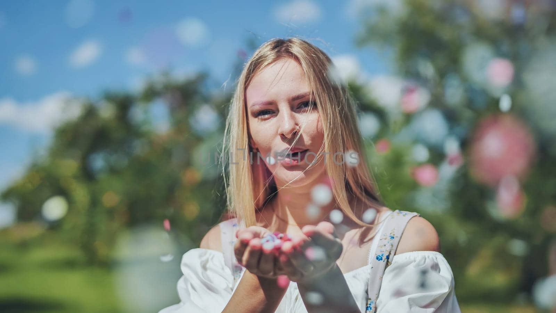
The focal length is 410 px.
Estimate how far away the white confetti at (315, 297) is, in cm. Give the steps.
Endpoints: (306, 298), (323, 298)
Actual span: about 2.1 cm
Apparent span = 323 - 306 = 17 px
Depth = focal length * actual span / apparent span = 410 * 2.1 / 17 = 50.6 cm
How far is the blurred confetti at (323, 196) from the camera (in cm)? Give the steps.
Endpoints: (321, 183), (321, 206)
Actual span: about 3.8 cm
Apparent span = 206 - 183 = 23 px
Depth = focal length * actual span / apparent span = 410 * 3.8 / 23 = 67.7 cm
